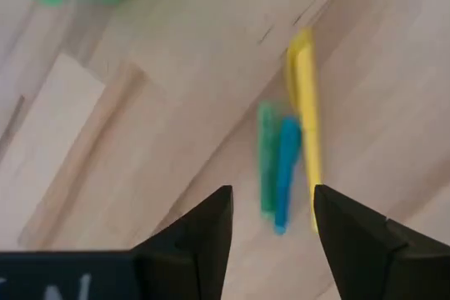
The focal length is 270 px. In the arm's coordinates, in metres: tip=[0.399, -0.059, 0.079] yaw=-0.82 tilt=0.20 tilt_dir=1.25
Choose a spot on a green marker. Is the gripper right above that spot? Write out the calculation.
Green marker: pixel (266, 162)
Where the gripper would land: (277, 159)
Offset right in the picture ≈ -0.008 m
Offset up in the picture ≈ -0.004 m
Picture right, in the arm's axes = (cos(yaw), sin(yaw)) = (cos(-0.82), sin(-0.82)) = (0.682, -0.731)
Picture up, in the arm's axes = (-sin(yaw), cos(yaw)) = (0.731, 0.682)
Move = offset right * picture right + offset up * picture up = -0.008 * (0.682, -0.731) + (-0.004) * (0.731, 0.682) = (-0.008, 0.003) m
New position = tip + move = (0.399, -0.059) + (-0.008, 0.003) = (0.391, -0.056) m
Distance to move = sqrt((-0.008)^2 + 0.003^2) = 0.009 m
Lined up (within 0.02 m)? 0.009 < 0.02, so yes
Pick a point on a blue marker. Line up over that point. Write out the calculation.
Blue marker: pixel (287, 170)
Where the gripper would land: (277, 159)
Offset right in the picture ≈ 0.007 m
Offset up in the picture ≈ -0.008 m
Picture right, in the arm's axes = (cos(yaw), sin(yaw)) = (cos(-0.82), sin(-0.82)) = (0.682, -0.731)
Picture up, in the arm's axes = (-sin(yaw), cos(yaw)) = (0.731, 0.682)
Move = offset right * picture right + offset up * picture up = 0.007 * (0.682, -0.731) + (-0.008) * (0.731, 0.682) = (-0.001, -0.011) m
New position = tip + move = (0.399, -0.059) + (-0.001, -0.011) = (0.398, -0.070) m
Distance to move = sqrt((-0.001)^2 + (-0.011)^2) = 0.011 m
Lined up already (within 0.02 m)? 0.011 < 0.02, so yes
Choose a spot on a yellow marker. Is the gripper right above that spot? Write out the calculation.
Yellow marker: pixel (303, 117)
Where the gripper would land: (277, 159)
Offset right in the picture ≈ 0.017 m
Offset up in the picture ≈ 0.029 m
Picture right, in the arm's axes = (cos(yaw), sin(yaw)) = (cos(-0.82), sin(-0.82)) = (0.682, -0.731)
Picture up, in the arm's axes = (-sin(yaw), cos(yaw)) = (0.731, 0.682)
Move = offset right * picture right + offset up * picture up = 0.017 * (0.682, -0.731) + 0.029 * (0.731, 0.682) = (0.033, 0.007) m
New position = tip + move = (0.399, -0.059) + (0.033, 0.007) = (0.432, -0.052) m
Distance to move = sqrt(0.033^2 + 0.007^2) = 0.034 m
Lined up (within 0.02 m)? 0.034 >= 0.02, so no
